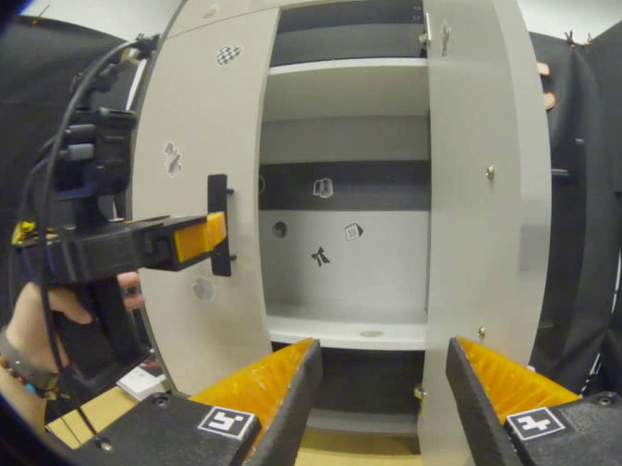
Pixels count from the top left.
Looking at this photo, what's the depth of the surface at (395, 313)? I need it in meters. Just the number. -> 0.551
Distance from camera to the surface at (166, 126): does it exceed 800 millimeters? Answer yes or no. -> no
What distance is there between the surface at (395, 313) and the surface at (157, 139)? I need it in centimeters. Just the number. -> 56.3
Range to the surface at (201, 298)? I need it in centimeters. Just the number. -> 44.5
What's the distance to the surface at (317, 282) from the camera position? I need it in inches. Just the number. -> 25.6
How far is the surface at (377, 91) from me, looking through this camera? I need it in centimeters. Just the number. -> 42.5
